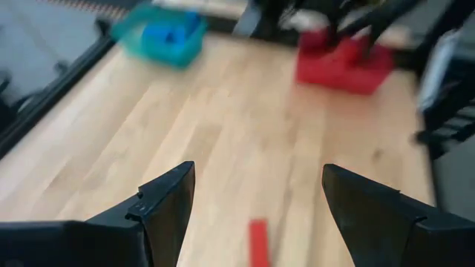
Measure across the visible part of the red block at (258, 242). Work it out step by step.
Physical size ≈ 2.8 cm
Edge pixels: (248, 244), (267, 242)
Size in the image = √((267 − 248)² + (244 − 242)²) = 19 px
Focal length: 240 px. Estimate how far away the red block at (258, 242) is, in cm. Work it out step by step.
Depth = focal length × physical size ÷ size in the image = 240 × 2.8 ÷ 19 = 35.4 cm
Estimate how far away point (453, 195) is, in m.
0.405
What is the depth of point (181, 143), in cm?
45.1
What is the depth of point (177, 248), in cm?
8.4
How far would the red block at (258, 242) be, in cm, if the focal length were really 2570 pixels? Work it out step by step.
Depth = focal length × physical size ÷ size in the image = 2570 × 2.8 ÷ 19 = 378.7 cm
